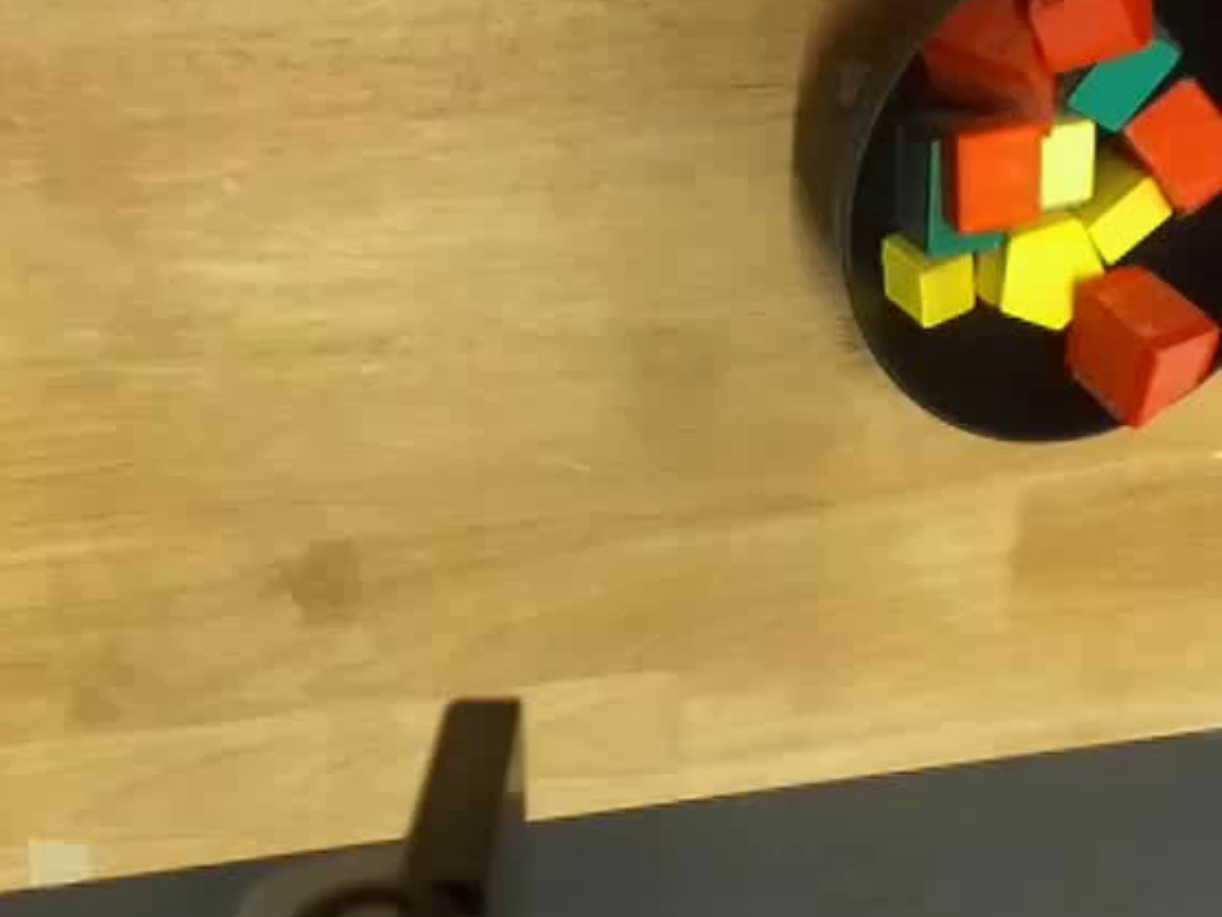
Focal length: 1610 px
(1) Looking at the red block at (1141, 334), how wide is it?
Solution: Roughly 0.052m.
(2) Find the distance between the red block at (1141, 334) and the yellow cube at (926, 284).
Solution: Looks like 0.075m.
